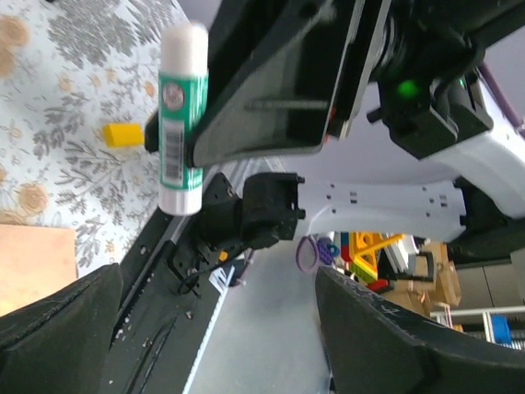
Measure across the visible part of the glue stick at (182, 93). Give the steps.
Real span ≈ 7.7 cm
Opposite edges: (180, 215), (184, 24)
Span in pixels = √((184 − 180)² + (215 − 24)²) = 191 px
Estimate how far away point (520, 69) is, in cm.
60.1
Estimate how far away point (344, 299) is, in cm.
11.6
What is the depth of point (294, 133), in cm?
19.8
